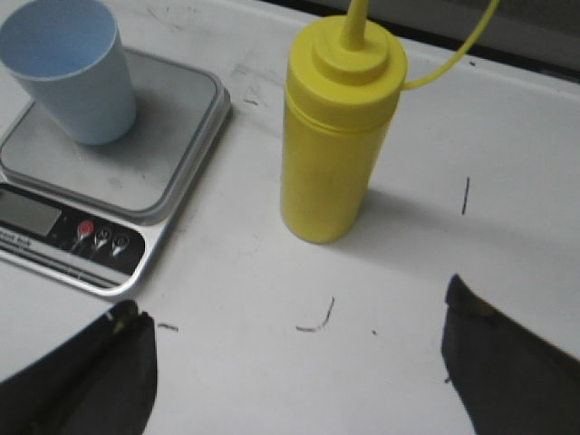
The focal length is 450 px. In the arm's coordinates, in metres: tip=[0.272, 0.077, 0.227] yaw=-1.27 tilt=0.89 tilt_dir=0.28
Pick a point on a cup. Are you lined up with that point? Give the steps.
Cup: at (61, 47)
Going straight down, the gripper lands at: (291, 417)
Offset right in the image ≈ -0.159 m
Offset up in the image ≈ 0.229 m
Image right, in the arm's axes = (cos(yaw), sin(yaw)) = (cos(-1.27), sin(-1.27)) = (0.296, -0.955)
Image up, in the arm's axes = (-sin(yaw), cos(yaw)) = (0.955, 0.296)
Move = offset right · image right + offset up · image up = -0.159 · (0.296, -0.955) + 0.229 · (0.955, 0.296) = (0.172, 0.220) m
Goal = tip + move = (0.272, 0.077) + (0.172, 0.220) = (0.444, 0.297) m
Length of the move = √(0.172² + 0.220²) = 0.279 m
Lined up (within 0.02 m)? 0.279 ≥ 0.02, so no
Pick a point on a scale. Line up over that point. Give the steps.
Scale: at (87, 212)
Going straight down, the gripper lands at: (291, 417)
Offset right in the image ≈ -0.151 m
Offset up in the image ≈ 0.139 m
Image right, in the arm's axes = (cos(yaw), sin(yaw)) = (cos(-1.27), sin(-1.27)) = (0.296, -0.955)
Image up, in the arm's axes = (-sin(yaw), cos(yaw)) = (0.955, 0.296)
Move = offset right · image right + offset up · image up = -0.151 · (0.296, -0.955) + 0.139 · (0.955, 0.296) = (0.088, 0.185) m
Goal = tip + move = (0.272, 0.077) + (0.088, 0.185) = (0.360, 0.262) m
Length of the move = √(0.088² + 0.185²) = 0.205 m
Lined up before the move (within 0.02 m)? 0.205 ≥ 0.02, so no
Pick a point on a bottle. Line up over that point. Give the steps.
Bottle: at (347, 63)
Going straight down, the gripper lands at: (291, 417)
Offset right in the image ≈ 0.027 m
Offset up in the image ≈ 0.135 m
Image right, in the arm's axes = (cos(yaw), sin(yaw)) = (cos(-1.27), sin(-1.27)) = (0.296, -0.955)
Image up, in the arm's axes = (-sin(yaw), cos(yaw)) = (0.955, 0.296)
Move = offset right · image right + offset up · image up = 0.027 · (0.296, -0.955) + 0.135 · (0.955, 0.296) = (0.137, 0.014) m
Goal = tip + move = (0.272, 0.077) + (0.137, 0.014) = (0.409, 0.091) m
Length of the move = √(0.137² + 0.014²) = 0.138 m
Lined up before the move (within 0.02 m)? 0.138 ≥ 0.02, so no
